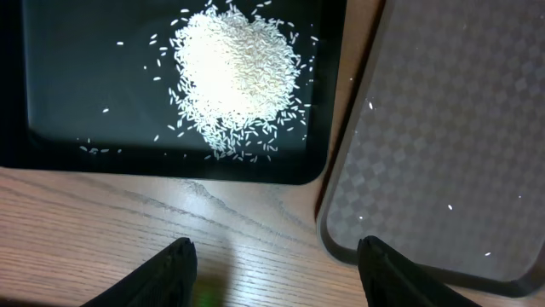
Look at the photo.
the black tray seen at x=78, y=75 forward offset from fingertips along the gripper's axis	0.172 meters.
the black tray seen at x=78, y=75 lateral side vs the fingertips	Left.
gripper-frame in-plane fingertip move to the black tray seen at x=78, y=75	0.169 meters to the left / 0.029 meters up.
